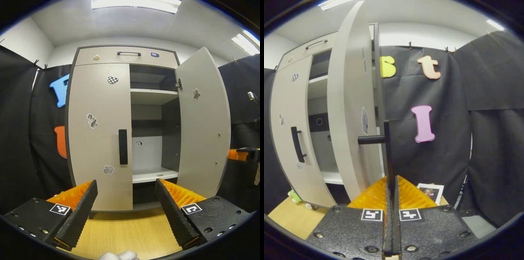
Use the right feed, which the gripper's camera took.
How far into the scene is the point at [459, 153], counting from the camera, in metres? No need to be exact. 0.77 m
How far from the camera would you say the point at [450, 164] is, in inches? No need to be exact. 30 in
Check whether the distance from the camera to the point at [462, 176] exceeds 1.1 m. no
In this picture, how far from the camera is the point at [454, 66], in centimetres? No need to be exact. 75 cm
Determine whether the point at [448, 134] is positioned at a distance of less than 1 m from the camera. yes
